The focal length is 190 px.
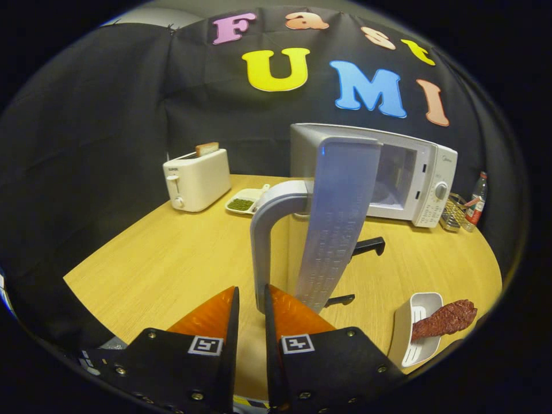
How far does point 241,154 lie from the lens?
2.676ft

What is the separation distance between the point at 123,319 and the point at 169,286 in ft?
0.376

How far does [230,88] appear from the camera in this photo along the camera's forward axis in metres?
0.675

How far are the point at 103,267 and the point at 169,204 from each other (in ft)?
1.136

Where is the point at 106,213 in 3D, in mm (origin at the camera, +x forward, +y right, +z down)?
(526, -673, 22)

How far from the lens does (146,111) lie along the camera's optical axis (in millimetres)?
600

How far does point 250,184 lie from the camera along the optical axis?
697 mm

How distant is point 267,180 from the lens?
2.405 feet

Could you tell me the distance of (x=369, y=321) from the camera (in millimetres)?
193

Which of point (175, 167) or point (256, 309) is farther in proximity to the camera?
point (175, 167)

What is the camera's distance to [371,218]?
17.28 inches

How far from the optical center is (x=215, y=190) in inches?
21.46

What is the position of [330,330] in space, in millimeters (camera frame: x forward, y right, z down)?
(78, 33, 75)

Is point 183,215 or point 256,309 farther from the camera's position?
point 183,215

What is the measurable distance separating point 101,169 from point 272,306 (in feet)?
2.613

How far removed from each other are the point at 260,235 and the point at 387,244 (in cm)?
34.4

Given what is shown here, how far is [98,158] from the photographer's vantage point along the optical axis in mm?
451

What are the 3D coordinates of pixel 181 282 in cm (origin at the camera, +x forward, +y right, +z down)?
(26.9, -15.7, 14.7)

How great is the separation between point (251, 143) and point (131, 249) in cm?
67.3

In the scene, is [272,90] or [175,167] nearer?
[175,167]

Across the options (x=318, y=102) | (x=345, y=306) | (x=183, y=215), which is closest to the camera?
(x=345, y=306)

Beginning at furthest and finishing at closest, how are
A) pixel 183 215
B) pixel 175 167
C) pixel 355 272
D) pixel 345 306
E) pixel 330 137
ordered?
pixel 183 215
pixel 175 167
pixel 355 272
pixel 345 306
pixel 330 137

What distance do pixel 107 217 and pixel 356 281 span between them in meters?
0.857
